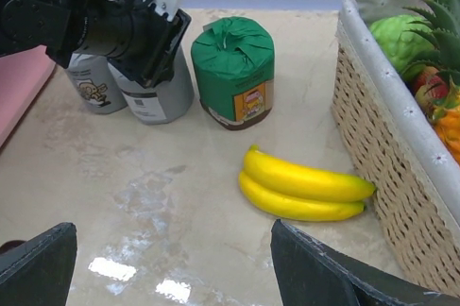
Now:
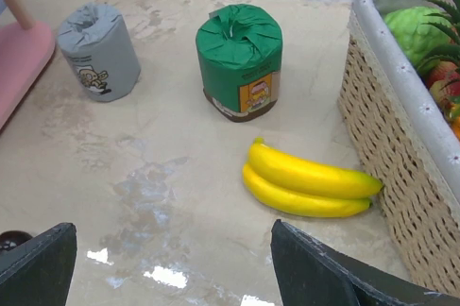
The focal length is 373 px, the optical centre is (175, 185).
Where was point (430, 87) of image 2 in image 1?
[416, 91]
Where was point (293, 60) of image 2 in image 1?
[286, 70]
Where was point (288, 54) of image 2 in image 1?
[281, 63]
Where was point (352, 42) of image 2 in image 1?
[341, 51]
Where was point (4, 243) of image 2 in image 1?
[7, 250]
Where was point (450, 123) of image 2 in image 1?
[432, 124]
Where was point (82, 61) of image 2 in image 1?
[82, 75]
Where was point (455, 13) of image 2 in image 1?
[435, 20]
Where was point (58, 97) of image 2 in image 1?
[59, 110]
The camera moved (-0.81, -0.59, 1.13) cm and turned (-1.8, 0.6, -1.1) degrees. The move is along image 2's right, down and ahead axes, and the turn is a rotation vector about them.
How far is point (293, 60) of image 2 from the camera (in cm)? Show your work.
Same point in image 1: (286, 70)
Lens distortion: small
With the camera's turn undone = (286, 70) rotated by (1.8, -0.6, 1.1) degrees = (285, 60)
Shift in x = 285 - 293 = -8 px, too small to triangulate
Estimated depth ≈ 58.3 cm
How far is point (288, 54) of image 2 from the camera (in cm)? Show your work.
Same point in image 1: (281, 63)
Lens distortion: small
With the camera's turn undone = (281, 63) rotated by (1.8, -0.6, 1.1) degrees = (280, 52)
Shift in x = 280 - 288 = -8 px, too small to triangulate
Estimated depth ≈ 59.2 cm
